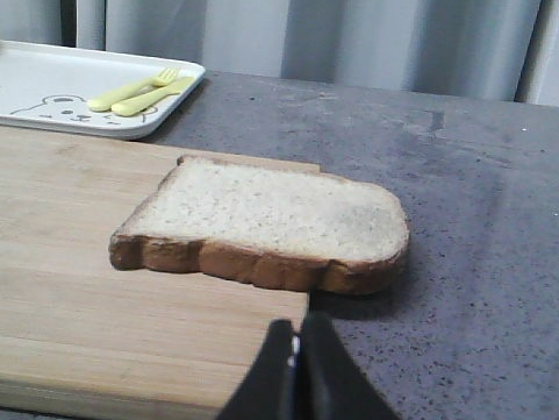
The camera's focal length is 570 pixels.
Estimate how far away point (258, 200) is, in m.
0.309
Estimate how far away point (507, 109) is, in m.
0.681
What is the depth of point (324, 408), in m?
0.079
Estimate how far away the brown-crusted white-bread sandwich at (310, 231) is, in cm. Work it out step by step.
True span ≈ 13.6 cm
Endpoints: (135, 209), (407, 244)
Span in the image = √((407 − 135)² + (244 − 209)²) = 274 px
Distance from the camera = focal length × true span / span in the image = 570 × 13.6 / 274 = 28.3 cm
